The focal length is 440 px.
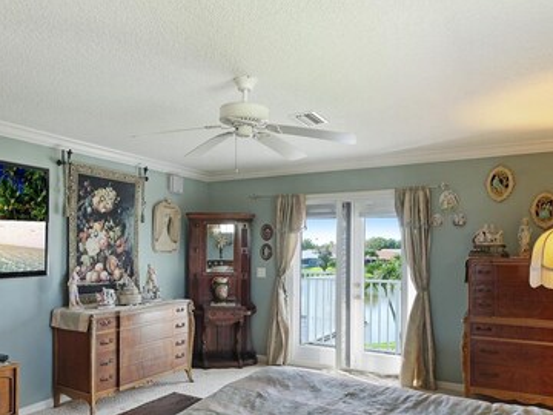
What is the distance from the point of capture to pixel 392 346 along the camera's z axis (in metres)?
5.25

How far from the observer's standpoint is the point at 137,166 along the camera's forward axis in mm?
5078

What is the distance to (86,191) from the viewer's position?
4.38 meters

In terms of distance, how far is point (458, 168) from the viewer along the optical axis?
4.96m

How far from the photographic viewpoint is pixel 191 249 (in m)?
5.63

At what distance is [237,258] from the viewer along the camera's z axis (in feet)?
18.9

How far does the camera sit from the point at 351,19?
2174 millimetres

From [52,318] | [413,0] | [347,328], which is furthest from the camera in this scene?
[347,328]

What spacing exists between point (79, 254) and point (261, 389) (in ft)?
8.74

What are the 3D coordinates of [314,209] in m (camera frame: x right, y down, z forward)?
(0.45, 0.05, 5.69)

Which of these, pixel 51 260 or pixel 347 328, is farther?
pixel 347 328

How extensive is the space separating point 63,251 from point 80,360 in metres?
1.07

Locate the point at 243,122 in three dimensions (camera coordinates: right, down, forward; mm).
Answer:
(-199, -471, 2558)

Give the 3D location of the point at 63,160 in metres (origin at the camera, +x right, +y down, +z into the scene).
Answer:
(-2.07, -0.45, 4.18)

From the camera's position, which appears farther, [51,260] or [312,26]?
[51,260]

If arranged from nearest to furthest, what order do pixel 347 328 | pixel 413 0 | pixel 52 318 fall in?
pixel 413 0
pixel 52 318
pixel 347 328

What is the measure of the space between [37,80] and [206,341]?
371 centimetres

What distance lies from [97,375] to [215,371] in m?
1.84

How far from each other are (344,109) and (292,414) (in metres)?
2.26

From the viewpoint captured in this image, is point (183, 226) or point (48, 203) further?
point (183, 226)

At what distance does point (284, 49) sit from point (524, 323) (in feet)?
10.8

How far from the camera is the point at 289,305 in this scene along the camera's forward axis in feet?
18.6

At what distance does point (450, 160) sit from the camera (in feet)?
16.3
